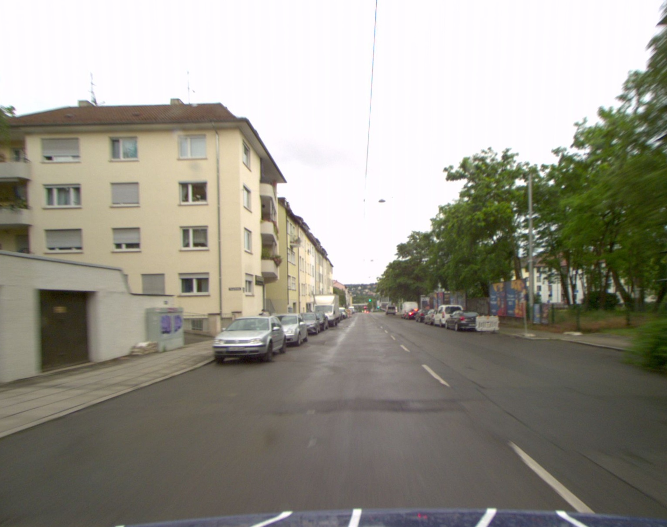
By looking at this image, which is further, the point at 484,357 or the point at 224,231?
the point at 224,231

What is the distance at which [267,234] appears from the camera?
103 feet

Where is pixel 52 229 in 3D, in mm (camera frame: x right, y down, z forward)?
(-17901, -1999, 27133)

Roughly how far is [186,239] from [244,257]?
3.94 metres

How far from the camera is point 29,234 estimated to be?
93.6 feet

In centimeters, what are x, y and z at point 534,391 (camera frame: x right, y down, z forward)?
(478, 302, 882)

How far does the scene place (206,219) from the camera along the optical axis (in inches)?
1040

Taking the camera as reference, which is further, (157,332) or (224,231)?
(224,231)

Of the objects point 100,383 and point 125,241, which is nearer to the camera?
point 100,383

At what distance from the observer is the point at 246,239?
2751 cm

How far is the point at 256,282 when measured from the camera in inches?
1132

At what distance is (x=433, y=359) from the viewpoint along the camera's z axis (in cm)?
1438

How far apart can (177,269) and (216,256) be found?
8.75 feet

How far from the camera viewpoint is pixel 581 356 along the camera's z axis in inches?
579

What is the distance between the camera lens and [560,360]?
542 inches

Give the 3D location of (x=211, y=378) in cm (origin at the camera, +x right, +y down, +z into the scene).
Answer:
(-308, 295, 1006)

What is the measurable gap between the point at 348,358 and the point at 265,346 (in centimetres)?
286

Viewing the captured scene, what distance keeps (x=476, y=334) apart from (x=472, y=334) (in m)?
0.26

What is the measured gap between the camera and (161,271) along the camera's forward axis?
86.6ft

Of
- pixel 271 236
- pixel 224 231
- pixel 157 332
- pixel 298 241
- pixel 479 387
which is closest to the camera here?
pixel 479 387

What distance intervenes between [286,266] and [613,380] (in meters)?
33.9

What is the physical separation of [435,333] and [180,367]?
21037 mm

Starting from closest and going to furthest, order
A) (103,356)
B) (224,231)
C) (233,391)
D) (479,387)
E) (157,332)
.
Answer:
(233,391), (479,387), (103,356), (157,332), (224,231)
